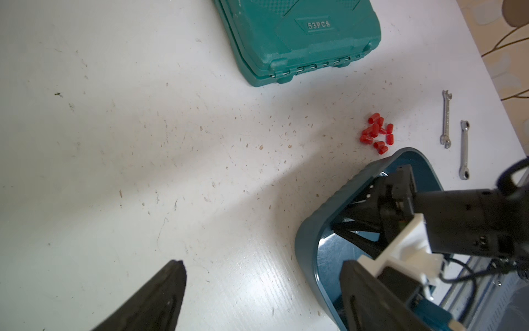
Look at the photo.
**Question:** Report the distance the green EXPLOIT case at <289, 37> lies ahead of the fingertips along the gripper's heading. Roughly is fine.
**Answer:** About 21cm

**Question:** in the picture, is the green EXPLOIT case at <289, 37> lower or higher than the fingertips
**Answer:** Higher

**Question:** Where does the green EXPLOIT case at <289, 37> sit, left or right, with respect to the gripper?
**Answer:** Right

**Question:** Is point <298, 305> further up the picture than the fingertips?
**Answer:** No

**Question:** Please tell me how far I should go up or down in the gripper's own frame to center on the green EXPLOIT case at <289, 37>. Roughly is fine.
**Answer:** Up 12cm

